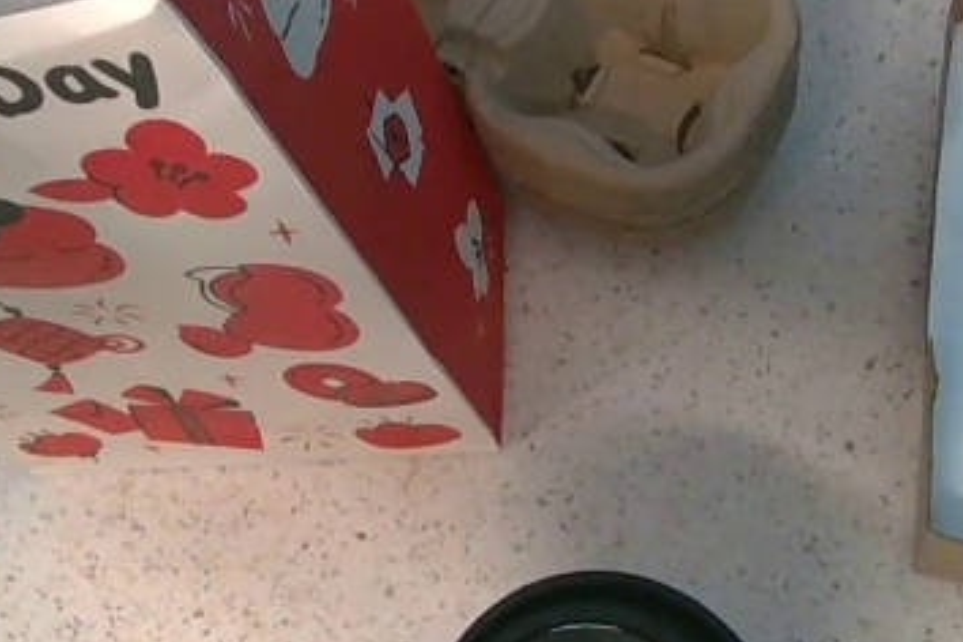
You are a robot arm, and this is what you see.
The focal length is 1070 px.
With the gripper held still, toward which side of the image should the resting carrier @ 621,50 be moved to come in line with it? left
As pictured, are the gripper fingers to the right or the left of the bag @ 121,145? right
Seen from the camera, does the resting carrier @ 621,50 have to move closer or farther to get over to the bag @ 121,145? closer
